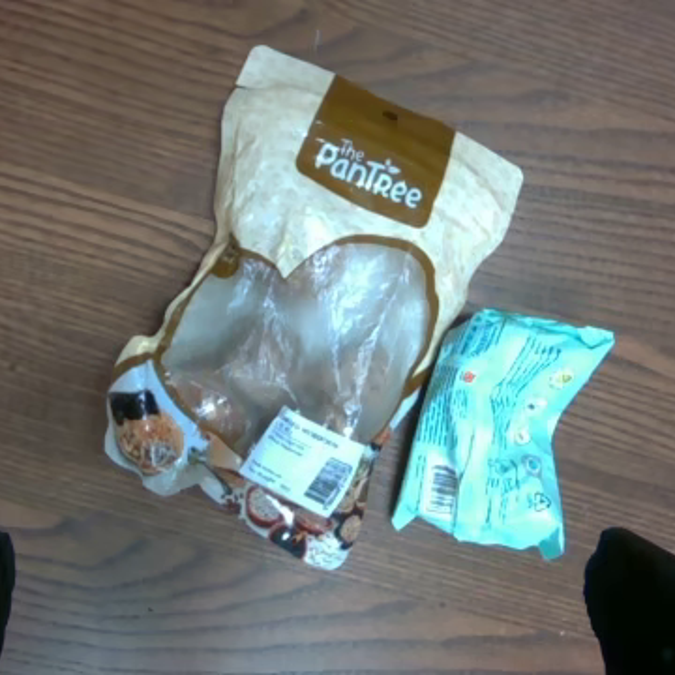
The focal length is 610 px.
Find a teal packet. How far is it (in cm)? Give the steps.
Location: (520, 359)
Endpoints: (475, 542), (529, 318)
Size in pixels = sqrt((529 - 475)**2 + (542 - 318)**2) = 230 px
Real size ~ 11.2 cm
Depth = focal length * real size / size in pixels = 610 * 11.2 / 230 = 29.7 cm
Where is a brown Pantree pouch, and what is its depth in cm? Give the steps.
Location: (261, 394)
Endpoints: (211, 495), (395, 105)
Size in pixels = sqrt((395 - 211)**2 + (495 - 105)**2) = 431 px
Real size ~ 21.1 cm
Depth = focal length * real size / size in pixels = 610 * 21.1 / 431 = 29.9 cm
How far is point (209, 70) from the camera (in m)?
0.311
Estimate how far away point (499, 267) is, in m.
0.322
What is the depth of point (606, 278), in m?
0.327
